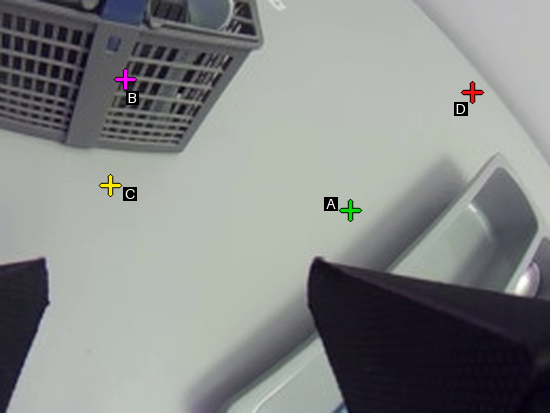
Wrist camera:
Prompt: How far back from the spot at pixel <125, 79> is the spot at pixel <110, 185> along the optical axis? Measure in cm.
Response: Approximately 5.2 cm.

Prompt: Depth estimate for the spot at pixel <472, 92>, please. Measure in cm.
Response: Close to 58.4 cm.

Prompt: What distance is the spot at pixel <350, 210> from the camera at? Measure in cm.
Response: About 38.3 cm.

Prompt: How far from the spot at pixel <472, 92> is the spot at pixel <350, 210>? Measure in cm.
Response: Somewhere around 32.0 cm.

